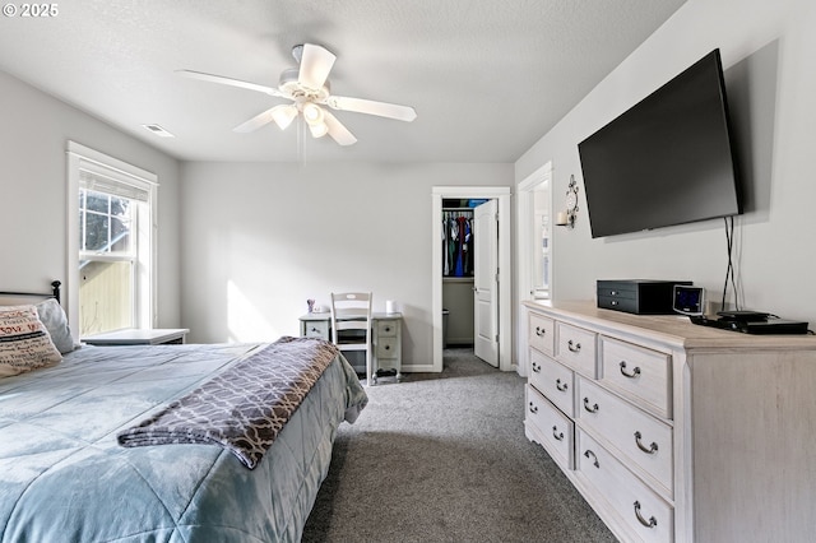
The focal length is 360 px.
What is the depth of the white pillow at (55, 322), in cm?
213.7
